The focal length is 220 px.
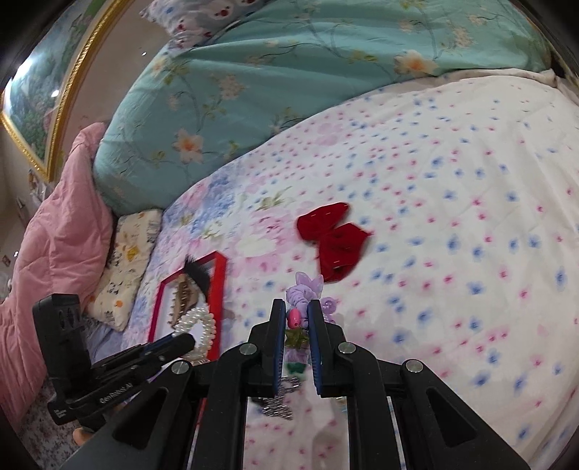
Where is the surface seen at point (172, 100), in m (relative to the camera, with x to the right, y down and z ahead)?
(-0.288, -0.346, 0.381)

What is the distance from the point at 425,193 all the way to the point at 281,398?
11.45 inches

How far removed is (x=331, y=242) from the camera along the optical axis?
0.269 meters

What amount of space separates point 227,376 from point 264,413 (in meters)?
0.217

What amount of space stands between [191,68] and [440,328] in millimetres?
596

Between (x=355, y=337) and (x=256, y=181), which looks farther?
(x=256, y=181)

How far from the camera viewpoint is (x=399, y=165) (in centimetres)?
26.9

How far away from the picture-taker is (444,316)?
0.483ft

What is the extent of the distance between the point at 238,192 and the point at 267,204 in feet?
0.388

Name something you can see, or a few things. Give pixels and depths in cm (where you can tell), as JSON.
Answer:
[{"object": "purple beaded scrunchie", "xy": [304, 293], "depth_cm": 13.6}, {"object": "teal floral duvet", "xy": [289, 79], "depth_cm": 36.5}, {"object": "pink quilt", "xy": [54, 223]}, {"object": "metal chain", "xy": [278, 397]}, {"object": "small patterned pillow", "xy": [127, 260], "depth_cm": 63.4}]

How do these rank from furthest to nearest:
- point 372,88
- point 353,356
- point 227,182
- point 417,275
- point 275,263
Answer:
1. point 227,182
2. point 372,88
3. point 275,263
4. point 417,275
5. point 353,356

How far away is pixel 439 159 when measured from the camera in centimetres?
22.9

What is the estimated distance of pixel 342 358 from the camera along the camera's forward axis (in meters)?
0.071

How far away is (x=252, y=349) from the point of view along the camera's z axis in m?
0.075

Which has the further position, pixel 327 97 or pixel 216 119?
pixel 216 119

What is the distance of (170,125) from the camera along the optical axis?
0.432 meters

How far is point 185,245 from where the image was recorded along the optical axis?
0.514 meters

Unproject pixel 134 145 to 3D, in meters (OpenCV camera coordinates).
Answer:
(-0.454, -0.291, 0.463)
